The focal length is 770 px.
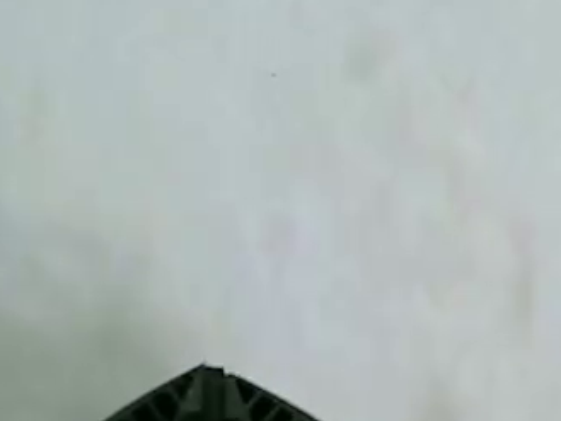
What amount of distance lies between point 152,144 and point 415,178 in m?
0.056

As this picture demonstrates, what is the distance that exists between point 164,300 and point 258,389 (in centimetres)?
4.1

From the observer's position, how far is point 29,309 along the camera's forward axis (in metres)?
0.155

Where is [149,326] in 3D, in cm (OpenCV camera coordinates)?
(-2.7, 2.4, 15.5)

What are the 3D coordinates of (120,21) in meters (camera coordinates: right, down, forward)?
(-0.035, -0.041, 0.172)

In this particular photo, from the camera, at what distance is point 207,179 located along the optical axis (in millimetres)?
163

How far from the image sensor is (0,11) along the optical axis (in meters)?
0.172

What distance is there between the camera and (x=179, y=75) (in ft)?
0.555

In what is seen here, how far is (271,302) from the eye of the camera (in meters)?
0.156

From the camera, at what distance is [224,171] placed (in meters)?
0.164

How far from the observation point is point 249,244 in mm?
160

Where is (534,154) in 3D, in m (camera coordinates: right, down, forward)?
(0.054, -0.012, 0.166)

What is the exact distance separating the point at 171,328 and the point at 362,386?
40mm

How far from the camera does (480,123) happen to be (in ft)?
0.550

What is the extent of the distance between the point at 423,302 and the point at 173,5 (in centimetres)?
8.4

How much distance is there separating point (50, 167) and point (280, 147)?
0.049 metres

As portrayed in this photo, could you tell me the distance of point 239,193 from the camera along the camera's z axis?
16.2cm

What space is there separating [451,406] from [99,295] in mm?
74
